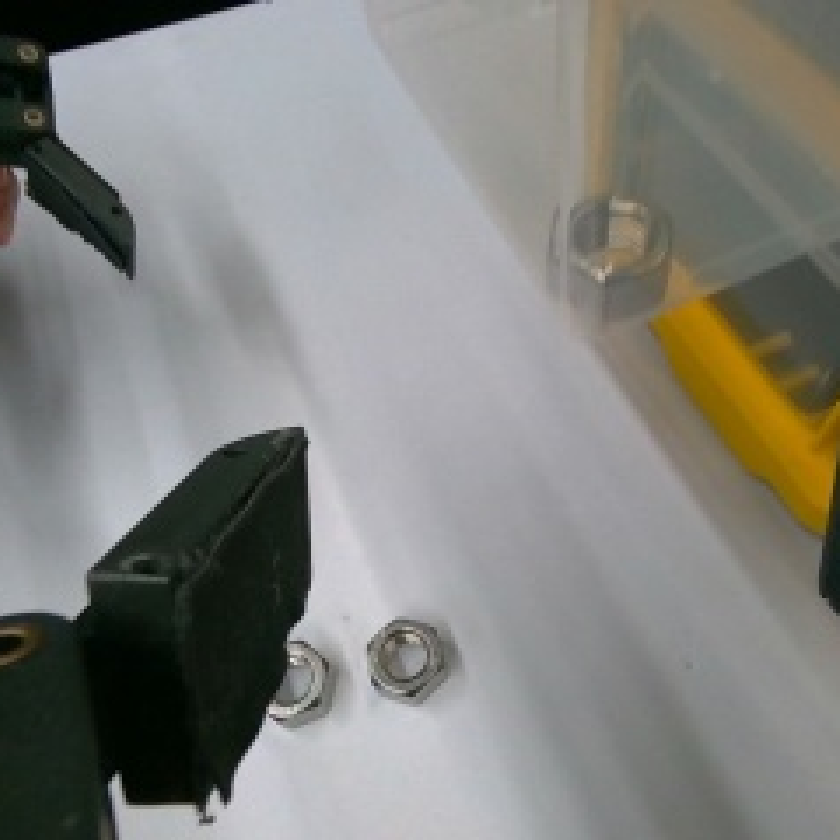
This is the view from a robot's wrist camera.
Looking through the camera, the large nut at x=407, y=673 is about 225mm away.
To fit around the large nut at x=407, y=673, the fingers should spread 23mm.
